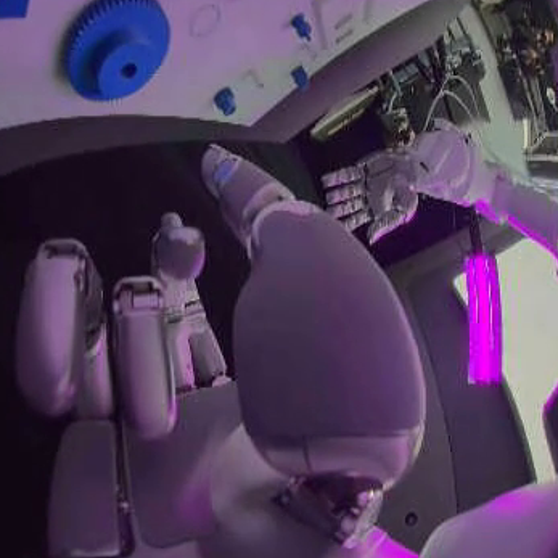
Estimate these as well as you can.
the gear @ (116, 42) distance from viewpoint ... 6 cm
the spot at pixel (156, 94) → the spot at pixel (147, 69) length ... 6 cm
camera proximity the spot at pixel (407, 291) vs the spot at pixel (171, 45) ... the spot at pixel (171, 45)
